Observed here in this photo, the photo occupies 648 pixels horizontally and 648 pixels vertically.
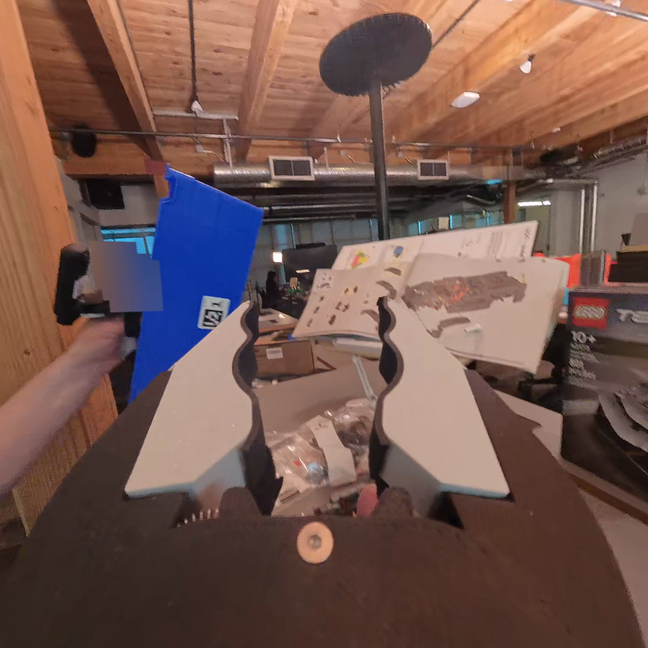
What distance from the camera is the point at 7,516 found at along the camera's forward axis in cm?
162.8

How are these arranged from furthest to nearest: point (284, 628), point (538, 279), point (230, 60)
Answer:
point (230, 60) → point (538, 279) → point (284, 628)

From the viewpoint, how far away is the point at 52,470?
2.148 ft

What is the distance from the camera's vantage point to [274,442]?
1.958ft

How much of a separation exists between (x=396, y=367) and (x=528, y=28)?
457.2 centimetres

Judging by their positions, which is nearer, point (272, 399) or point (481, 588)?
point (481, 588)

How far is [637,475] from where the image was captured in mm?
386

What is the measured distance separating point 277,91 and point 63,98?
8.179 ft

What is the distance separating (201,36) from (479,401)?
4191 mm

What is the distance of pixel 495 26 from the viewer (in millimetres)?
3304

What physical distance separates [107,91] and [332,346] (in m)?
4.737

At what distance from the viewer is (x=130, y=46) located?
2.900 meters

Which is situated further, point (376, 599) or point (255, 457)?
point (255, 457)

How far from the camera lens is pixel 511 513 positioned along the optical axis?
0.188 feet

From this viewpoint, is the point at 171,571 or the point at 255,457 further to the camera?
the point at 255,457

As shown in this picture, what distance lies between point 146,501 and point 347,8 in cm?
401.3

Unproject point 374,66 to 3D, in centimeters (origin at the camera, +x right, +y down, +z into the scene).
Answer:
(18.4, -94.2, 115.6)

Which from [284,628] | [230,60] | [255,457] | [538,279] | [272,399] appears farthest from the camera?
[230,60]

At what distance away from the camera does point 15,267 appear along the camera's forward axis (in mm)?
597

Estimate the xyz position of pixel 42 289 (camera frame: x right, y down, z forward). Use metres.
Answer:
(-0.573, -0.067, 0.616)

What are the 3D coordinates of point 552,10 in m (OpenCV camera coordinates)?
(2.061, -2.814, 2.882)

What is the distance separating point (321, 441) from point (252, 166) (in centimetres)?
504.2

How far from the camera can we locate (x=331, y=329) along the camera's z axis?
0.636 m
